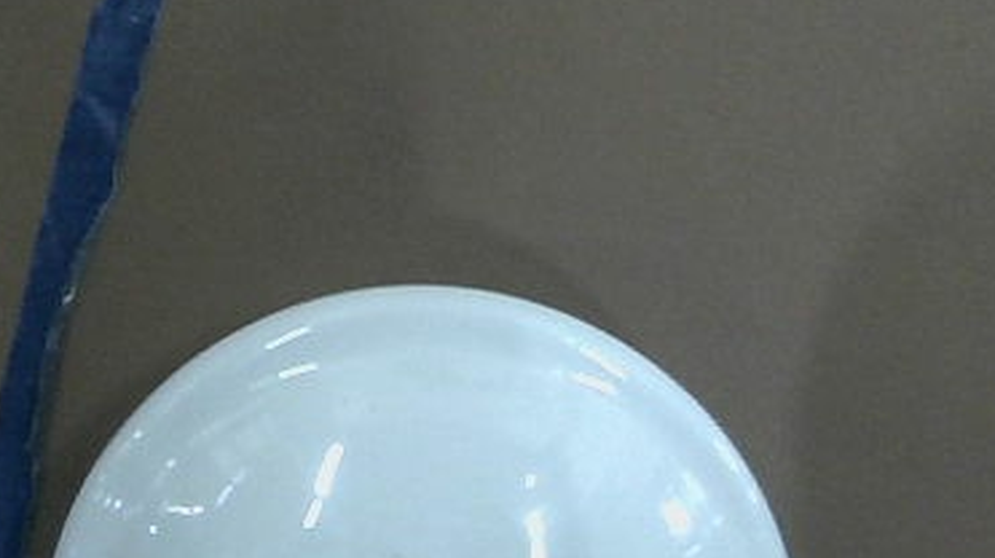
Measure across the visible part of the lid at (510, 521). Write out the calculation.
Physical size ~ 10.0 cm
Edge pixels: (68, 521), (773, 521)
Size in the image = 773 - 68 = 705 px
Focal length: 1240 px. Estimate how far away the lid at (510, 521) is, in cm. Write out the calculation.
Distance = focal length * physical size / size in the image = 1240 * 10.0 / 705 = 17.6 cm
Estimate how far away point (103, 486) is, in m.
0.173
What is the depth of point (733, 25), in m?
0.186
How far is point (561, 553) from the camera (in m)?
0.167
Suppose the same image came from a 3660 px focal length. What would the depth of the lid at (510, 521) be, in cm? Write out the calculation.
Distance = focal length * physical size / size in the image = 3660 * 10.0 / 705 = 51.9 cm
